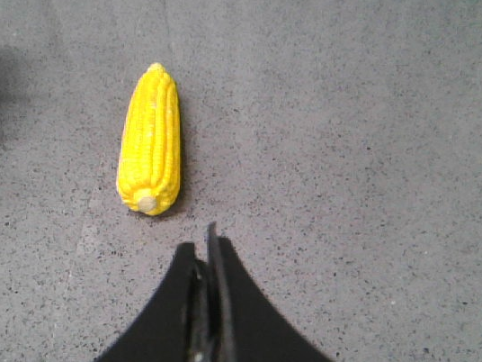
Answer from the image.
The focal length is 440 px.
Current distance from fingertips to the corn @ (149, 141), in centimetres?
23.5 cm
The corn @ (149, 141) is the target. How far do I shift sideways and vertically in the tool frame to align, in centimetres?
4.1 cm left; 4.2 cm down
